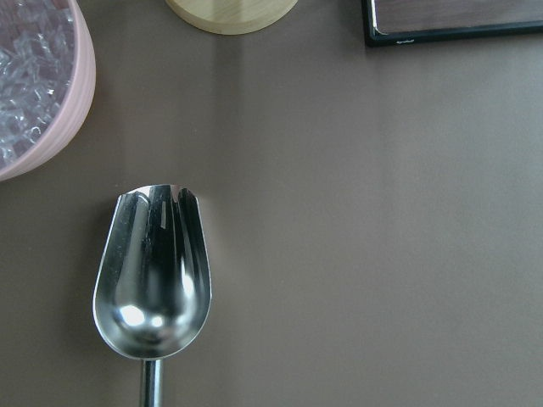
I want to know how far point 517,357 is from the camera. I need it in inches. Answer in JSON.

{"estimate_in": 14.2}

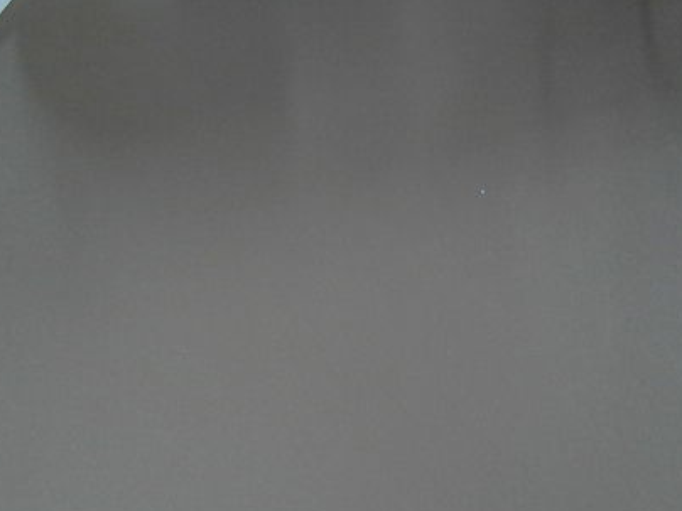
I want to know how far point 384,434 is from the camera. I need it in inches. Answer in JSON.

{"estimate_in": 13.7}

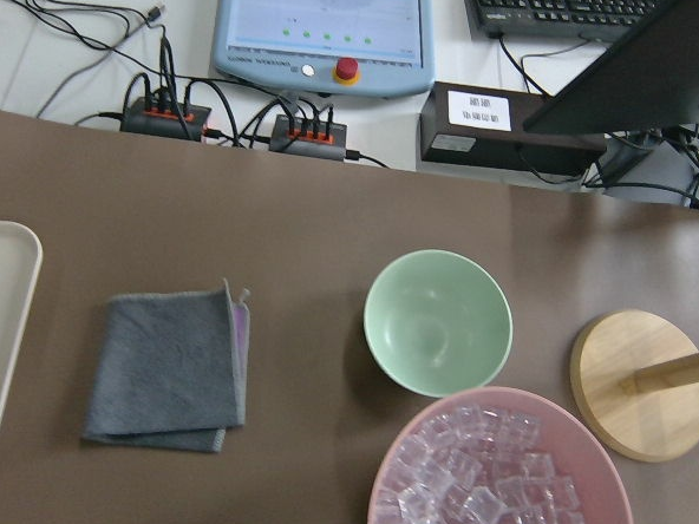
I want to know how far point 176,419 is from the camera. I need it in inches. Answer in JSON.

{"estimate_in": 18.2}

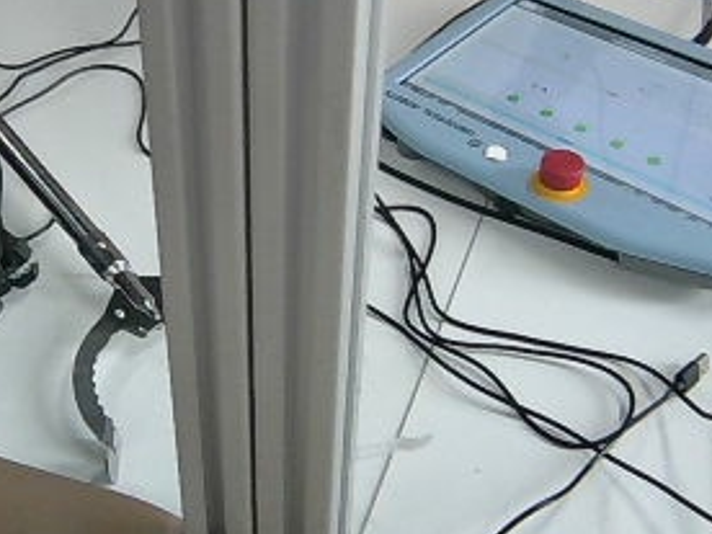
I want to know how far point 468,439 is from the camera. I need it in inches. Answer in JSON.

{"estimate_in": 27.6}

